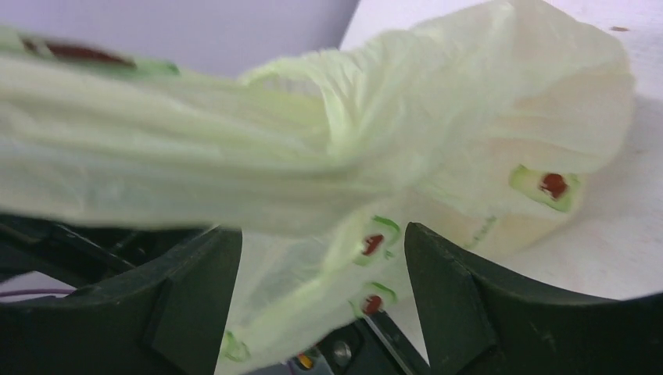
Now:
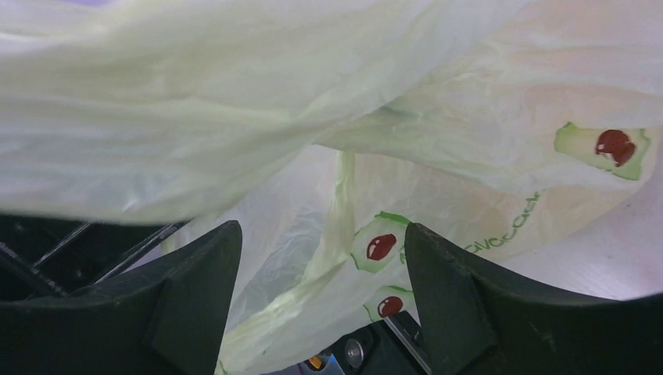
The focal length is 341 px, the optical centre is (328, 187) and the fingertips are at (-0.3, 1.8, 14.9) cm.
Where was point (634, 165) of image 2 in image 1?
[566, 200]
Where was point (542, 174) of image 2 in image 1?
[498, 204]
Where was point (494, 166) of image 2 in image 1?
[464, 196]
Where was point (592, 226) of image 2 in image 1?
[536, 246]
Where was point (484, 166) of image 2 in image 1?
[457, 196]
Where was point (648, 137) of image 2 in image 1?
[578, 180]
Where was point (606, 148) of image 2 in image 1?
[546, 186]
